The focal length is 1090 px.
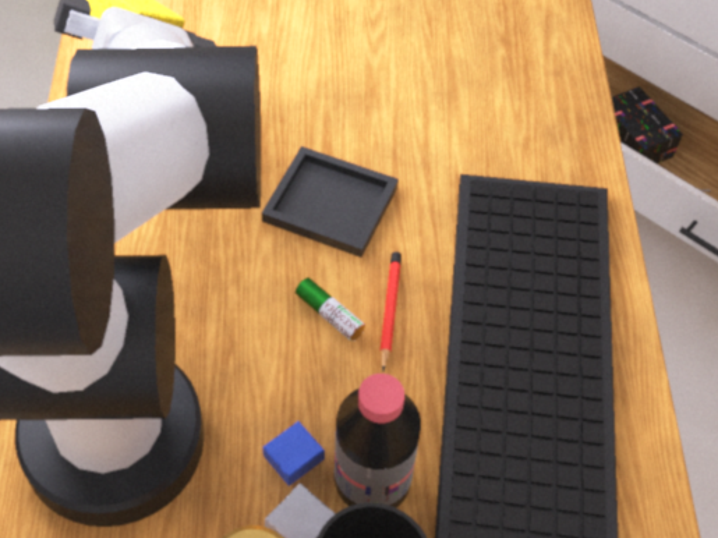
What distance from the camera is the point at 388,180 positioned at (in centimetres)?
98.0

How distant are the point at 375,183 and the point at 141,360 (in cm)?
38.4

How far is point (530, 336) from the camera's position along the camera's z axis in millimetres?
892

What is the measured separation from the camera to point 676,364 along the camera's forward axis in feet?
6.299

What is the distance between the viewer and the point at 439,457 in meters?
0.845

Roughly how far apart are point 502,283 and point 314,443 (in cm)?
21.5

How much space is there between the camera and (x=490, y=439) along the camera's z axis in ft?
2.743

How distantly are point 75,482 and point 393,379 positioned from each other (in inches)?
9.86

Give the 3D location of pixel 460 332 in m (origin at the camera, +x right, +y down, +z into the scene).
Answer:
(0.082, 0.051, 0.892)

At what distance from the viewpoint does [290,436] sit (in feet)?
2.719

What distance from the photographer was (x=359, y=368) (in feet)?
2.906

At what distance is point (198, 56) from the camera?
26.80 inches

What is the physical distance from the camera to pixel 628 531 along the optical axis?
81.8 cm

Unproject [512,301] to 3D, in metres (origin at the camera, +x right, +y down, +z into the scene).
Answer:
(0.126, 0.027, 0.907)

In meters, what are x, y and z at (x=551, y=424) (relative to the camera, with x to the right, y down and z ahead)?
(0.146, 0.119, 0.846)
